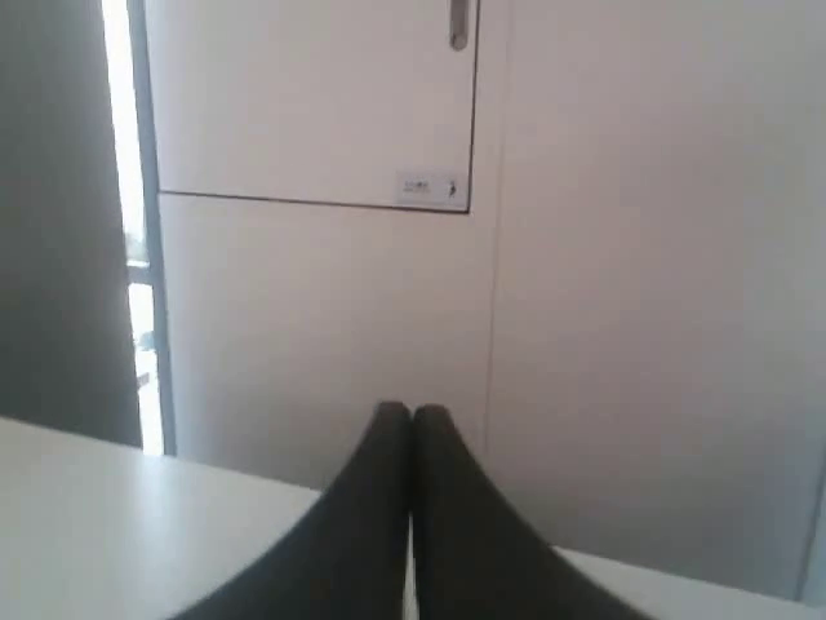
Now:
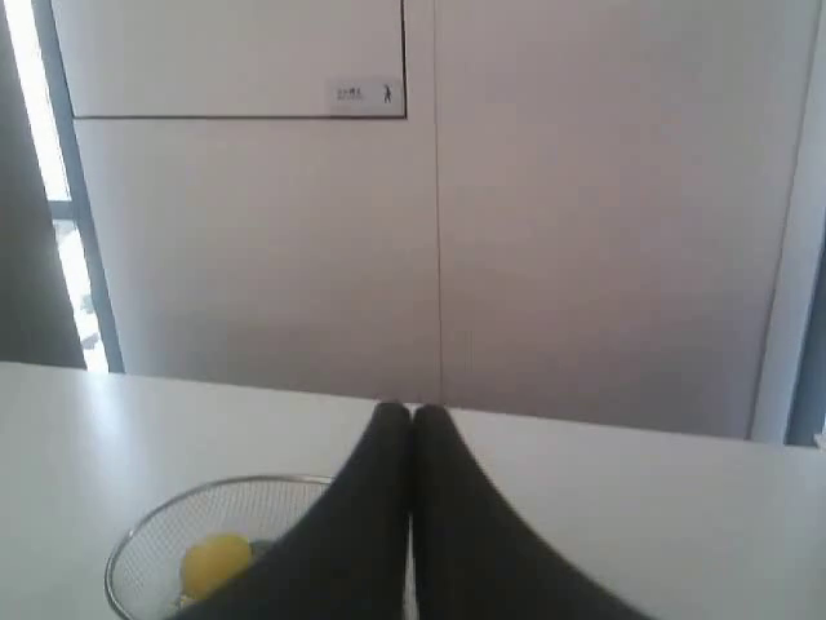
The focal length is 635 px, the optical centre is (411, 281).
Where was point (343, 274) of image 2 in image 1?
[398, 355]
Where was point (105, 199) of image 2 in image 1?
[180, 267]
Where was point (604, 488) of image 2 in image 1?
out of view
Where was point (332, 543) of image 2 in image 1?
on the gripper
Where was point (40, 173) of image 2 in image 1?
[124, 242]
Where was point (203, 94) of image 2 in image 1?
[279, 179]
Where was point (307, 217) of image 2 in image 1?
[367, 298]
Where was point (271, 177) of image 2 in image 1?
[336, 258]
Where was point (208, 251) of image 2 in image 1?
[270, 322]
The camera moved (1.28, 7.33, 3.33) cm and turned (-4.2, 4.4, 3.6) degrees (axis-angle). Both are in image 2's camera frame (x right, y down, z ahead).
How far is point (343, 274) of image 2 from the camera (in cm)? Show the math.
Match in image 1: (398, 355)
Lens distortion: small
Corrected for the turn = (398, 355) rotated by (4.2, -4.4, -3.6) degrees = (352, 311)
Disparity in y = 311 - 274 = 37 px
Pixels from centre = 311 - 281 = 30 px
Depth = (focal length * move down - pixels from centre * move ahead) / disparity = (635 * 7.33 - 30 * 3.33) / 37 = (4654.55 - 99.9) / 37 = 4554.65 / 37 = 123.1 cm
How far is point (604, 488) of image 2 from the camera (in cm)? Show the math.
Match in image 1: out of view, so can't triangulate
Depth ~ 71.3 cm
